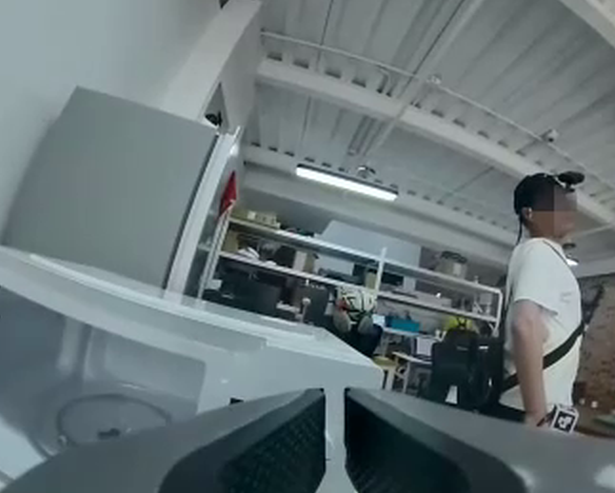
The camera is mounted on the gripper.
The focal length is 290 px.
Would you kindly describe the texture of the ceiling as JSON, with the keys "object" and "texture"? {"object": "ceiling", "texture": "ridged"}
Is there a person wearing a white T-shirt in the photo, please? Yes, a person in a white T-shirt is standing on the right.
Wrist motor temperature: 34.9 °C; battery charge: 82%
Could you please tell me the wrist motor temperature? The wrist motor temperature is 34.9 °C.
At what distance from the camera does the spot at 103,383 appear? 41.7 cm
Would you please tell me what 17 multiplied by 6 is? 17 multiplied by 6 is 102.
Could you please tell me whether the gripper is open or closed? The gripper is almost fully closed, with just a narrow gap between its fingers.
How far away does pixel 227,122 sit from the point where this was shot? 189.6 cm
